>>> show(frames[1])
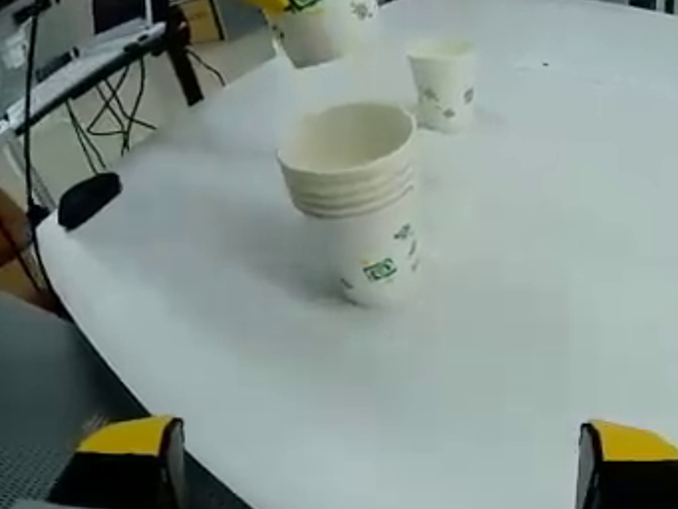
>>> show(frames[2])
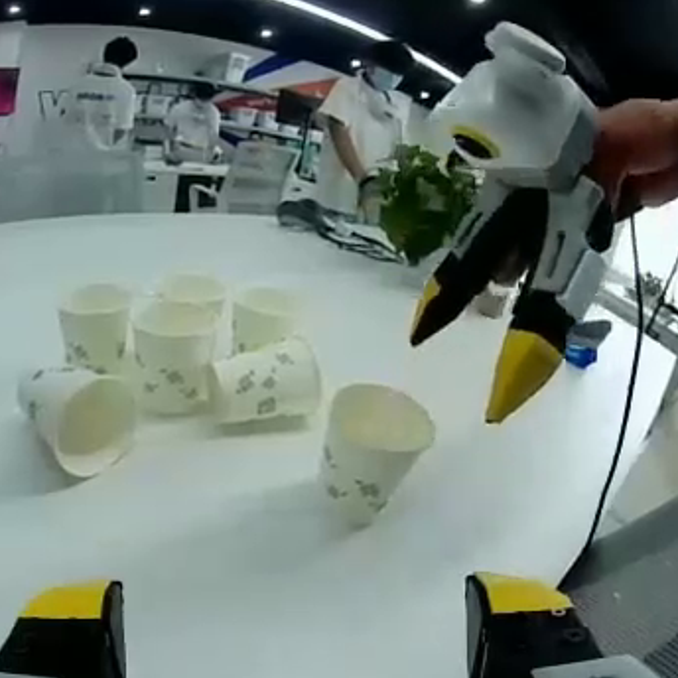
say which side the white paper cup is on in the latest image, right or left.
left
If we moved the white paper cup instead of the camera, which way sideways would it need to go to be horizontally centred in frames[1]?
left
